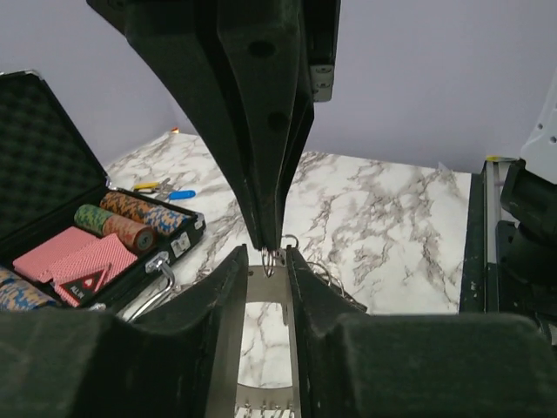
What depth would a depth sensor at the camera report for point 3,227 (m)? 0.477
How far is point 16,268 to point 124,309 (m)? 0.170
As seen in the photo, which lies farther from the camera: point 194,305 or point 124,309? point 124,309
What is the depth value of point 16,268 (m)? 0.444
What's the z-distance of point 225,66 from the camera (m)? 0.109
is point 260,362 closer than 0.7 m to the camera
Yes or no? Yes.
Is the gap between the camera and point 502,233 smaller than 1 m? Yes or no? Yes.
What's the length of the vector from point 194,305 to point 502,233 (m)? 0.494
